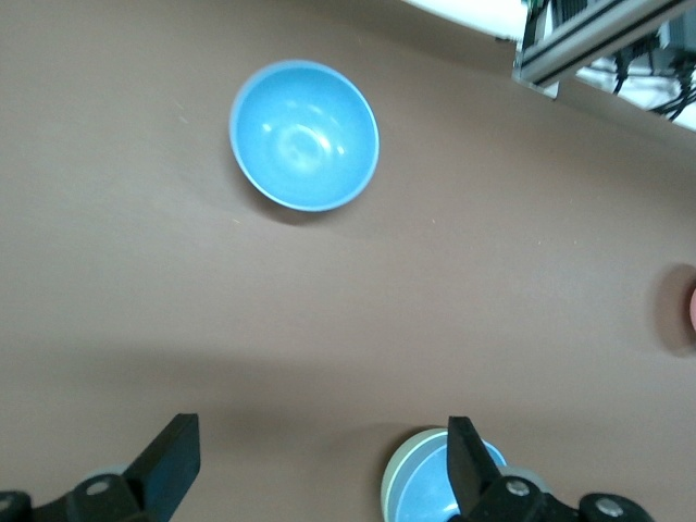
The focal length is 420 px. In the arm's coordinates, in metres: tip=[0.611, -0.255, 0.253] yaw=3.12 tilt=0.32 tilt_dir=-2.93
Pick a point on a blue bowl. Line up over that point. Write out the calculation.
Blue bowl: at (302, 124)
Spot straight below the gripper: (259, 327)
Offset right in the image: about 0.045 m
Offset up in the image: about 0.199 m
Image right, in the arm's axes = (cos(yaw), sin(yaw)) = (cos(3.12), sin(3.12)) = (-1.000, 0.022)
Image up, in the arm's axes = (-sin(yaw), cos(yaw)) = (-0.022, -1.000)
Move = offset right * image right + offset up * image up = 0.045 * (-1.000, 0.022) + 0.199 * (-0.022, -1.000) = (-0.049, -0.198) m
New position = tip + move = (0.611, -0.255) + (-0.049, -0.198) = (0.562, -0.453) m
Distance to move = sqrt((-0.049)^2 + (-0.198)^2) = 0.204 m
Lined up to begin with (within 0.02 m)? 0.204 >= 0.02, so no
